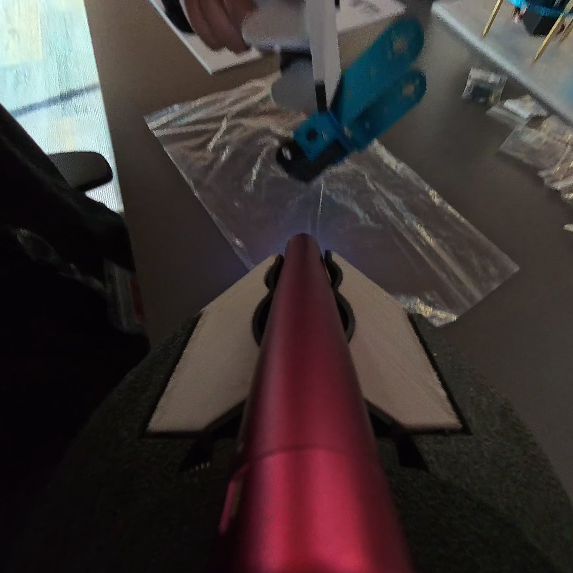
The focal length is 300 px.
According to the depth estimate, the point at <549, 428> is 17.2 cm from the camera.
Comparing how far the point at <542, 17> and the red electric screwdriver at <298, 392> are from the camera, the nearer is the red electric screwdriver at <298, 392>.
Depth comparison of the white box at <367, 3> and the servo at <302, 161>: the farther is the white box.
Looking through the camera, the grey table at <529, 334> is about 19.7 cm away.
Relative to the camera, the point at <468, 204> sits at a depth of 24.8 cm.
